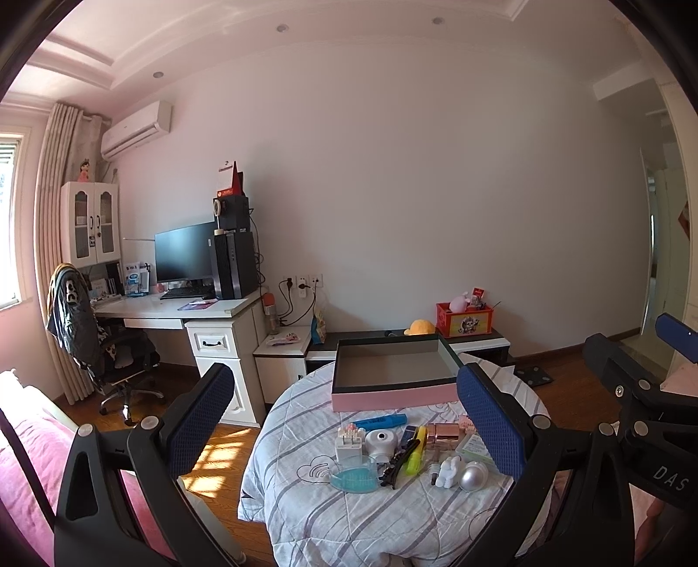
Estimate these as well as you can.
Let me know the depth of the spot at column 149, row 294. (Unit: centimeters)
178.1 centimeters

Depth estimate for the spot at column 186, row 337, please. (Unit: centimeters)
190.1 centimeters

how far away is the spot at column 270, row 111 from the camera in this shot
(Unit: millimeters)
1530 millimeters

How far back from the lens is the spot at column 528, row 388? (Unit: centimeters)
46.4 centimeters

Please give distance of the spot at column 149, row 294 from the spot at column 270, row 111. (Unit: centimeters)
169.2 centimeters

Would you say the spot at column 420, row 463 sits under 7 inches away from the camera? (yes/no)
no

